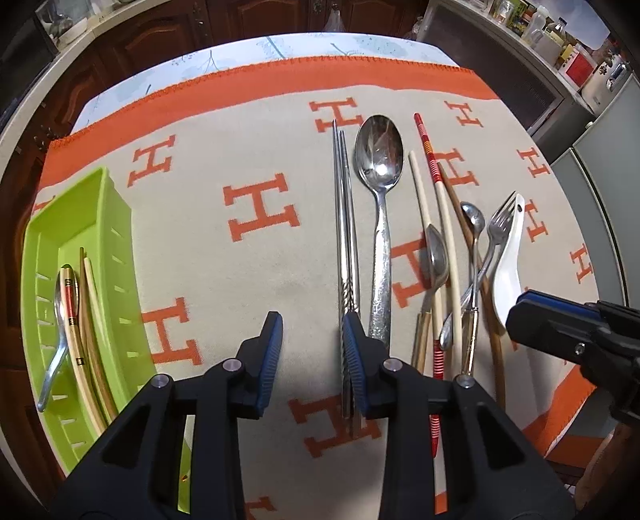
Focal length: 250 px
### Give the depth of the spot at pixel (x=179, y=330) relative to the camera.
134 millimetres

### Tell which is farther away: the spot at pixel (x=480, y=205) or the spot at pixel (x=237, y=364).
the spot at pixel (x=480, y=205)

### Estimate, in the real 3D scene, the distance from the spot at pixel (x=480, y=205) to the spot at pixel (x=165, y=159).
280 millimetres

### Which is nearer to us in this shot, the spot at pixel (x=256, y=254) or the spot at pixel (x=457, y=83)?
the spot at pixel (x=256, y=254)

### Compute the depth of the spot at pixel (x=367, y=319) in camera coordinates.
145 millimetres

### distance from camera to the spot at pixel (x=165, y=159)?
174 millimetres

